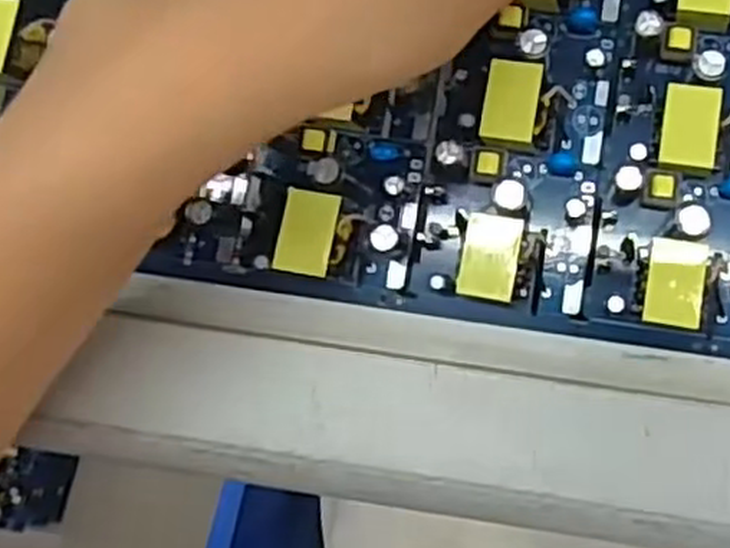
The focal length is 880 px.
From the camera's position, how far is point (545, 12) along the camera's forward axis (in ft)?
0.791

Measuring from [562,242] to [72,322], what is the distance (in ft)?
0.397

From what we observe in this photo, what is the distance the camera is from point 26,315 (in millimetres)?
192

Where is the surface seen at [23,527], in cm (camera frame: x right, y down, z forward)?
(-30.5, 22.8, 93.5)

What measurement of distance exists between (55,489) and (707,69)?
2.875ft

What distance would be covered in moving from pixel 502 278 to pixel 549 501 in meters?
0.056

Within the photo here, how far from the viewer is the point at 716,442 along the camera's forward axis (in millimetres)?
214

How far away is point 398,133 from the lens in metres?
0.250

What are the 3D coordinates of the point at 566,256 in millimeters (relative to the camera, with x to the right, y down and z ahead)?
(56, -5, 237)

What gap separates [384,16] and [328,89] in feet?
0.060

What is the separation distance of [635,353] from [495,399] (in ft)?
0.128

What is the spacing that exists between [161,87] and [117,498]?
92.5 cm

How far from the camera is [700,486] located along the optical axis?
0.214 m

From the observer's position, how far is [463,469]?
227 millimetres

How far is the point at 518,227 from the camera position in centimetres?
22.6

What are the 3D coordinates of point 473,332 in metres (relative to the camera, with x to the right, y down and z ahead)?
(0.031, 0.015, 0.241)

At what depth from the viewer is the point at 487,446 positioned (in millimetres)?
227

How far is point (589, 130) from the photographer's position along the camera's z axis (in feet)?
0.779
